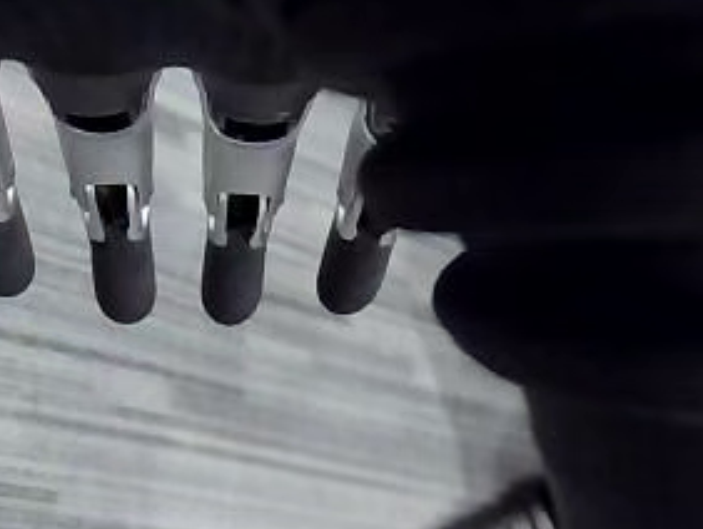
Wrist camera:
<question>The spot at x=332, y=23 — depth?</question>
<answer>2.7 in</answer>
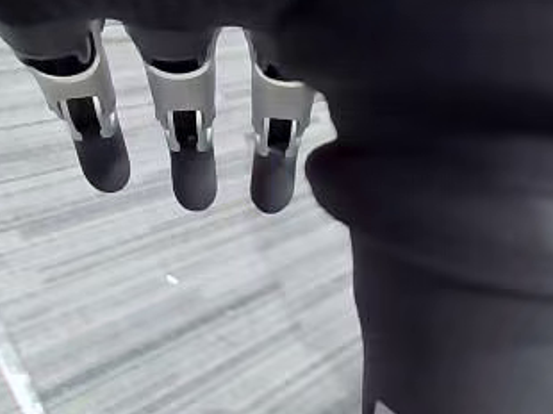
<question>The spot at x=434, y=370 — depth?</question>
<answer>2.7 in</answer>
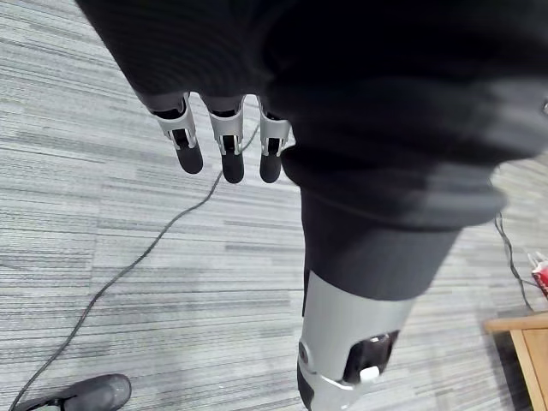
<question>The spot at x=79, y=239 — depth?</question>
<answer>22.9 in</answer>
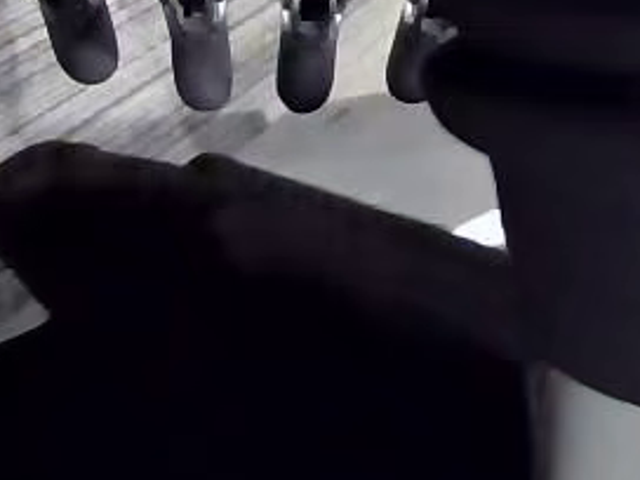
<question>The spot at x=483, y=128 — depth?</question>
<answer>2.6 in</answer>
